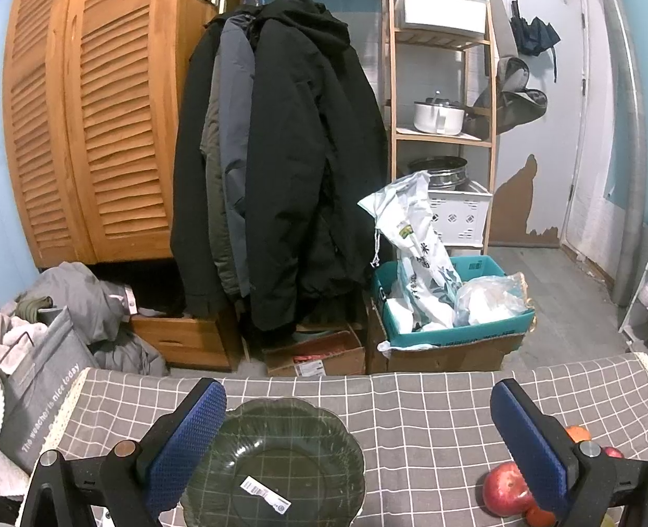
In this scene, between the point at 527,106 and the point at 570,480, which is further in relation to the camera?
the point at 527,106

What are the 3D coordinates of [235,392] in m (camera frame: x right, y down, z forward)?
(-0.146, 0.203, 0.470)

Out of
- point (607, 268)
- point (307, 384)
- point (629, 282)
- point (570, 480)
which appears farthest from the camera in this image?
point (607, 268)

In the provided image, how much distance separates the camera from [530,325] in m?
0.63

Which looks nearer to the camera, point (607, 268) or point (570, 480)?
point (570, 480)

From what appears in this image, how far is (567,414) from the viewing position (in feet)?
1.21

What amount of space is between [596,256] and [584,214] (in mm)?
272

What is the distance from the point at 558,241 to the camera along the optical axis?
5.475 ft

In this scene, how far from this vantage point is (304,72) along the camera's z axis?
0.57 metres

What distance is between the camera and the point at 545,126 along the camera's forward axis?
1359mm

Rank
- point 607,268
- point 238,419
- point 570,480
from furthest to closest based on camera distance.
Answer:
point 607,268 → point 238,419 → point 570,480

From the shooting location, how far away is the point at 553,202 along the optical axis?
61.61 inches

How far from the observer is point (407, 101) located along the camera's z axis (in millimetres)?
981

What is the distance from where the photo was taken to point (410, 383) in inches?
18.03

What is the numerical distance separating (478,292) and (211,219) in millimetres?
612

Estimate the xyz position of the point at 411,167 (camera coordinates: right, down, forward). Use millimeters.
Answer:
(274, -311, 963)

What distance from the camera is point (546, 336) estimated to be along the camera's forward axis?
1.02 metres

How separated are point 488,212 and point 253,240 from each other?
0.65 meters

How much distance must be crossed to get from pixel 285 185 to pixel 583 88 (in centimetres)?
189.4

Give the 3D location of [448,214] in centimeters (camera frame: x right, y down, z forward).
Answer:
(34.0, -14.0, 82.5)

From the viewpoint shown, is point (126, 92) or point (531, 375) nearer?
point (531, 375)

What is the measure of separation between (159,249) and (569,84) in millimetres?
2111

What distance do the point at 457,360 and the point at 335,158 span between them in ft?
1.70
